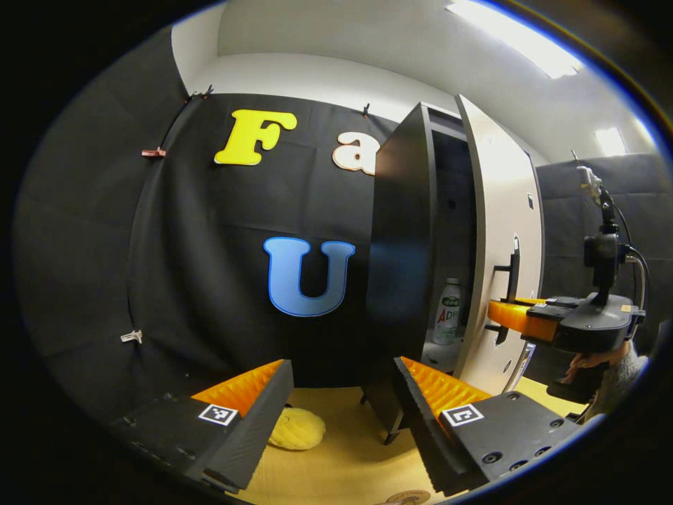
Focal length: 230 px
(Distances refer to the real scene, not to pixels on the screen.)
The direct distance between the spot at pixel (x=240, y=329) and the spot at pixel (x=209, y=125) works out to 0.893m.
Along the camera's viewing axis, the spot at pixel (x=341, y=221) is 0.811m out.
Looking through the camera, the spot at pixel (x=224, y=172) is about 0.679m away.
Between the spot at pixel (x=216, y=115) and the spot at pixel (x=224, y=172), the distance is 0.339m.
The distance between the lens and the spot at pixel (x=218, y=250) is 0.667m.
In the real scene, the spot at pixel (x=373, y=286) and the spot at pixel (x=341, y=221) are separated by 0.312m, point to point.
